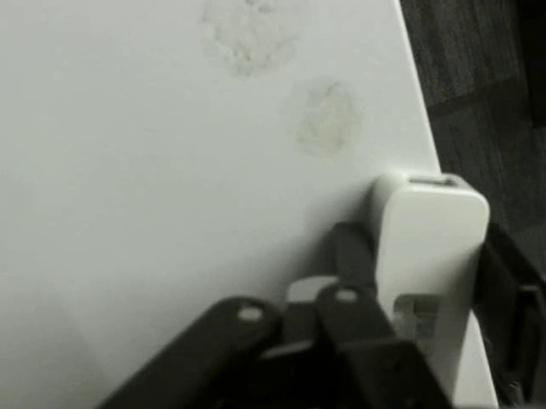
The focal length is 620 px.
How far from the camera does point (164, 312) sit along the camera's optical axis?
0.178 metres

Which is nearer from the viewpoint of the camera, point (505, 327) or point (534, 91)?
point (505, 327)

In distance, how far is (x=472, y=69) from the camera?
1.554 meters

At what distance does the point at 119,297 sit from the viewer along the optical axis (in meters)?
0.177

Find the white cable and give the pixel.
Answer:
[429, 230]

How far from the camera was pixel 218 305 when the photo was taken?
121 millimetres

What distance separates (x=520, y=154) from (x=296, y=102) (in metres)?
1.572

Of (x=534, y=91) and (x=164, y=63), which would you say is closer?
(x=164, y=63)

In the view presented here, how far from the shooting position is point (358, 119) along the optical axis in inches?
6.44

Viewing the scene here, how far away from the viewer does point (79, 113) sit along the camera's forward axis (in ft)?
0.544

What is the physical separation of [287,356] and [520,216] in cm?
166.1

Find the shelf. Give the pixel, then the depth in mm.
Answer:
(115, 133), 167 mm

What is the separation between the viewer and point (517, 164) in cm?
160.1

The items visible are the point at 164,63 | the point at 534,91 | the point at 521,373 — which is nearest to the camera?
the point at 521,373

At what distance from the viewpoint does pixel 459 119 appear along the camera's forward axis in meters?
1.582

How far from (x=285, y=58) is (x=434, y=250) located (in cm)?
6.2

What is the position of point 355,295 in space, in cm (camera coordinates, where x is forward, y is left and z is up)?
(12.4, -1.7, -1.9)

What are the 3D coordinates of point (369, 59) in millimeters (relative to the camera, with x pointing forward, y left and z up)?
(160, -25, 37)
